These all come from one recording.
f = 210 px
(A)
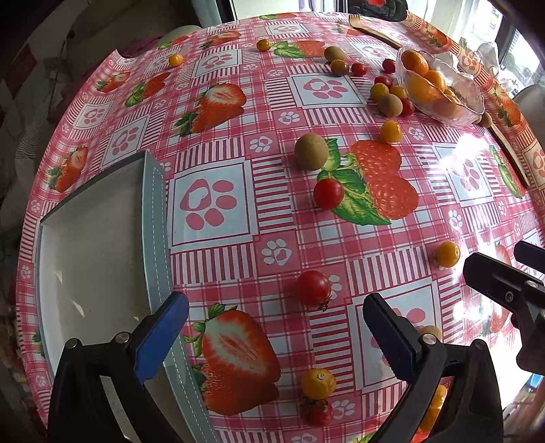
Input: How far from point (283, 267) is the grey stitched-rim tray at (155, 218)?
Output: 10 cm
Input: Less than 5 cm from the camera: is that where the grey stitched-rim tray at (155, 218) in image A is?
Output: nope
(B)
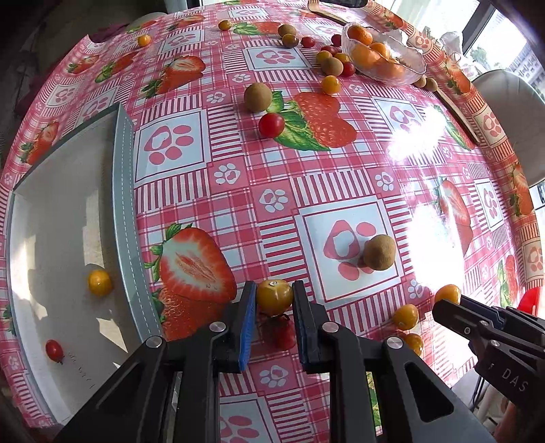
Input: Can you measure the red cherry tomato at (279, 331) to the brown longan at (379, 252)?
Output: 8 cm
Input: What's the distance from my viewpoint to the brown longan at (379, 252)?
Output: 12 cm
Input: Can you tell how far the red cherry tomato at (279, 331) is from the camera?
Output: 12 cm
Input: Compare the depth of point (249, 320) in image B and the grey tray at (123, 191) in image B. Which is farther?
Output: the grey tray at (123, 191) in image B
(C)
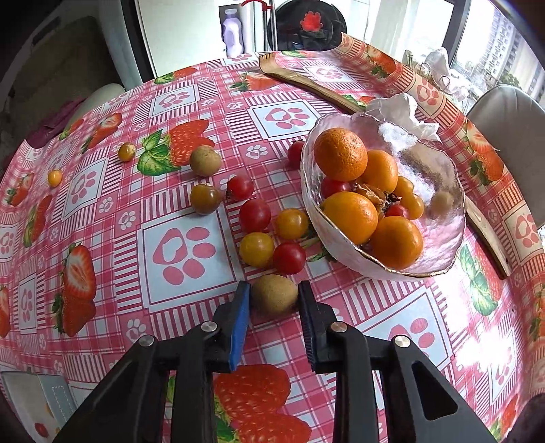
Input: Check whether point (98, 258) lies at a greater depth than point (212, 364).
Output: yep
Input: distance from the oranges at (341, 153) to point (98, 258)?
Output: 20 cm
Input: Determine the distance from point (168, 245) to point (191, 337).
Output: 9 cm
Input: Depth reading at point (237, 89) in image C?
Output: 24 cm
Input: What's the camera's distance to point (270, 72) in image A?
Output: 20 cm
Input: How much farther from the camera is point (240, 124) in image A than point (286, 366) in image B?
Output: 6 cm
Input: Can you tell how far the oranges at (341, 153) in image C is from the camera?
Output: 11 cm
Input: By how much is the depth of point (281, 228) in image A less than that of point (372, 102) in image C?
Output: 5 cm
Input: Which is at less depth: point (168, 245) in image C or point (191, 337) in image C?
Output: point (191, 337) in image C
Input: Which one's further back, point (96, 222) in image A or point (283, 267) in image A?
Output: point (96, 222) in image A
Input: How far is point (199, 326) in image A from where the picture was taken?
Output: 13 cm
